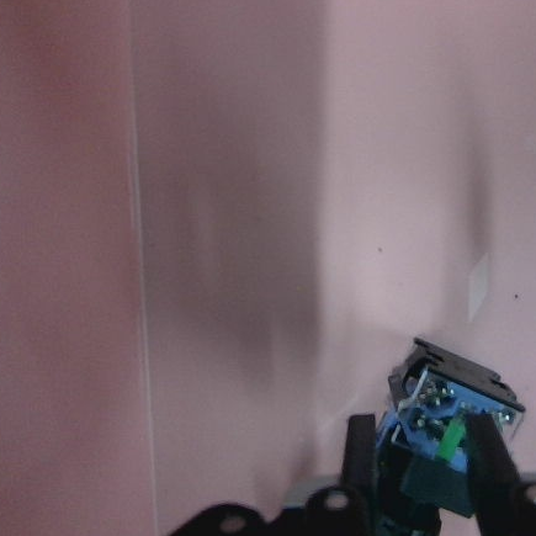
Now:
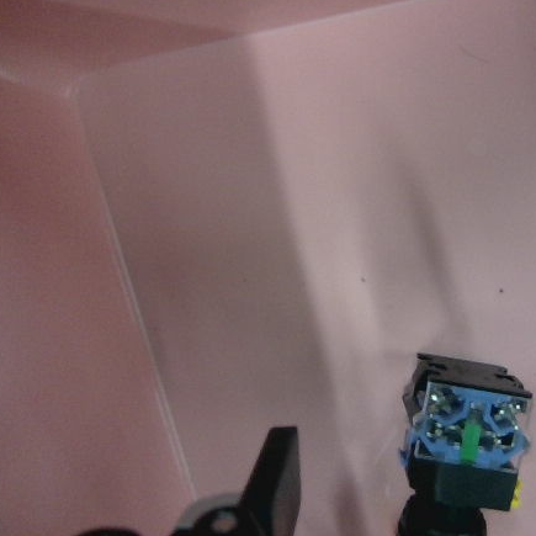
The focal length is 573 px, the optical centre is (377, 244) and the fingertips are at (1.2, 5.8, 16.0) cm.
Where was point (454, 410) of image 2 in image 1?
[442, 405]
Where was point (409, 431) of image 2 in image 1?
[389, 414]
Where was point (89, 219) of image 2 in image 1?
[112, 112]
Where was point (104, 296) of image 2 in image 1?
[109, 198]
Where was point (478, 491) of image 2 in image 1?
[445, 491]
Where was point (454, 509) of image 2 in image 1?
[415, 503]
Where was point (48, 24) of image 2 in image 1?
out of view
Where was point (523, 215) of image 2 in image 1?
out of view
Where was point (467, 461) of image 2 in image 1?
[442, 459]
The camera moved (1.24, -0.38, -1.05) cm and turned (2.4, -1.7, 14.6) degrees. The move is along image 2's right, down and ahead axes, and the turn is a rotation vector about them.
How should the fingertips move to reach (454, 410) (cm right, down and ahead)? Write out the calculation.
Same point in image 1: (442, 405)
Lens distortion: small
Corrected for the turn = (442, 405) rotated by (-2.4, 1.7, -14.6) degrees = (502, 408)
Parallax in x = 502 - 454 = 48 px
Pixels from centre = 502 - 377 = 125 px
Depth = (focal length × move right - pixels from centre × move ahead) / parallax = (573 × 1.24 - 125 × (-1.05)) / 48 = (710.52 - (-131.25)) / 48 = 841.77 / 48 = 17.5 cm
Right of the camera = (x - centre x) × depth / focal length = (454 - 377) × 17.5 / 573 = 2.4 cm
Down from the camera = (y - centre y) × depth / focal length = (410 - 244) × 17.5 / 573 = 5.1 cm
From the fingertips = (right, down, depth) - fingertips = (2.4, 5.1, 17.5) - (1.2, 5.8, 16.0) = (1.2, -0.7, 1.5) cm
Between the fingers? no
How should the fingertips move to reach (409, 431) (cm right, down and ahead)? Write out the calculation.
Same point in image 1: (389, 414)
Lens distortion: small
Corrected for the turn = (389, 414) rotated by (-2.4, 1.7, -14.6) degrees = (452, 430)
Parallax in x = 452 - 409 = 43 px
Pixels from centre = 452 - 377 = 75 px
Depth = (focal length × move right - pixels from centre × move ahead) / parallax = (573 × 1.24 - 75 × (-1.05)) / 43 = (710.52 - (-78.75)) / 43 = 789.27 / 43 = 18.4 cm
Right of the camera = (x - centre x) × depth / focal length = (409 - 377) × 18.4 / 573 = 1.0 cm
Down from the camera = (y - centre y) × depth / focal length = (431 - 244) × 18.4 / 573 = 6.0 cm
From the fingertips = (right, down, depth) - fingertips = (1.0, 6.0, 18.4) - (1.2, 5.8, 16.0) = (-0.2, 0.2, 2.4) cm
Between the fingers? no
